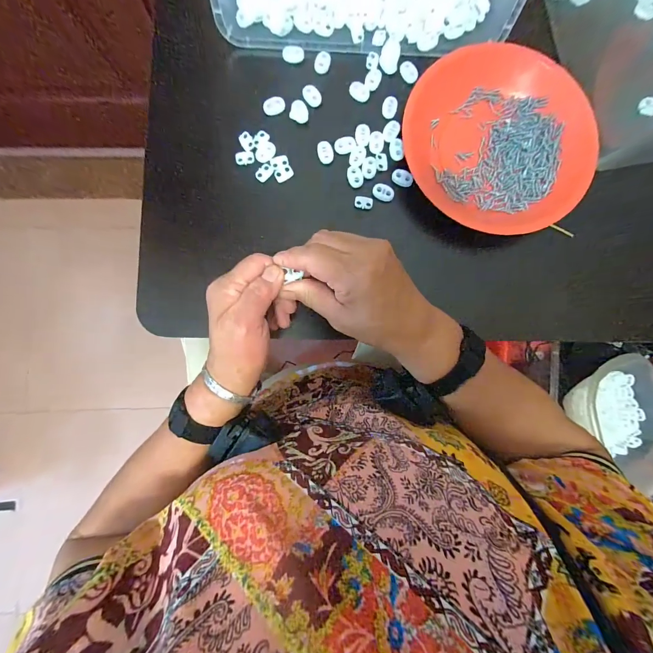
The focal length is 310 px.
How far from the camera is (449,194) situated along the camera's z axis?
0.326 metres

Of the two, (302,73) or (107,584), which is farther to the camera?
(302,73)

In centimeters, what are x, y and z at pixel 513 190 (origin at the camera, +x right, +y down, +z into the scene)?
(19.6, -14.2, 32.6)

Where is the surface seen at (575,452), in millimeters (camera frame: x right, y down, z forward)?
(215, 109, 270)

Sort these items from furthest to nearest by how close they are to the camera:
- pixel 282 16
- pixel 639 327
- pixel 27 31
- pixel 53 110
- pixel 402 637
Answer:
pixel 53 110 → pixel 27 31 → pixel 639 327 → pixel 282 16 → pixel 402 637

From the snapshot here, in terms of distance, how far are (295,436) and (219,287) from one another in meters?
0.140

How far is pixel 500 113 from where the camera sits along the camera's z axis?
0.333 m

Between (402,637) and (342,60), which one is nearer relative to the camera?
(402,637)

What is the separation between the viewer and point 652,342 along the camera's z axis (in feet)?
1.860

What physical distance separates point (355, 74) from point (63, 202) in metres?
1.061

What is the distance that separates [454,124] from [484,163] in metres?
0.052

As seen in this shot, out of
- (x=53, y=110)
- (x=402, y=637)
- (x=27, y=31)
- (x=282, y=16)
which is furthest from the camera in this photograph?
(x=53, y=110)

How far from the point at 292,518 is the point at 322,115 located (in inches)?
14.40

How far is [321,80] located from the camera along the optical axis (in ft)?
1.080

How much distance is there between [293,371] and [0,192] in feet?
4.403

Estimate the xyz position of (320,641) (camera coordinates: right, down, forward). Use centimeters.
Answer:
(-0.3, 14.9, 14.7)

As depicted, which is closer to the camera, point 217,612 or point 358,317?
point 217,612

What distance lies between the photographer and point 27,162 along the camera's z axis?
1.049 meters

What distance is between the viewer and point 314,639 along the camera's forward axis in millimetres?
149

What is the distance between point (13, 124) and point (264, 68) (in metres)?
1.255

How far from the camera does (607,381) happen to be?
1.785 feet

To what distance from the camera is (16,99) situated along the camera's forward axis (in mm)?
997

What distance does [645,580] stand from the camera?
0.543 ft
